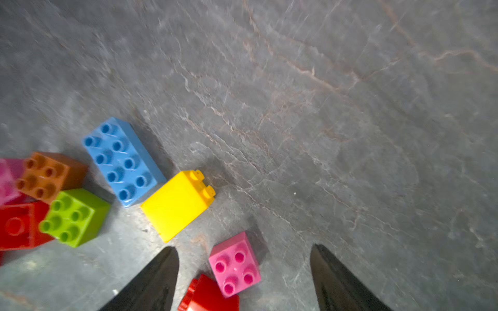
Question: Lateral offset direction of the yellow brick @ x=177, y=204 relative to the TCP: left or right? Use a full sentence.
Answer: Relative to the end effector, the yellow brick @ x=177, y=204 falls on the left.

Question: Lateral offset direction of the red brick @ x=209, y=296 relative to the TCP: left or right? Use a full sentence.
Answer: Relative to the end effector, the red brick @ x=209, y=296 falls on the left.

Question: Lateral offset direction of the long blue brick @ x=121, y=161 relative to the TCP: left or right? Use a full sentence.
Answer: Relative to the end effector, the long blue brick @ x=121, y=161 falls on the left.

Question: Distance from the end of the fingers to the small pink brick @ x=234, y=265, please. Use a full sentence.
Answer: The separation between the fingertips and the small pink brick @ x=234, y=265 measures 2.0 inches.

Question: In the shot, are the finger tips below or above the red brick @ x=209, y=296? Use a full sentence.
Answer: The finger tips appear above the red brick @ x=209, y=296 in the shot.

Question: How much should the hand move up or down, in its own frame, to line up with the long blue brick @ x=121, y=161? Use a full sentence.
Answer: In the tool frame, the up-or-down offset from the tool line to the long blue brick @ x=121, y=161 is 0.8 inches up.

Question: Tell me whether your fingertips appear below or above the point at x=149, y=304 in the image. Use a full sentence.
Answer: In the image, the fingertips are above the point at x=149, y=304.

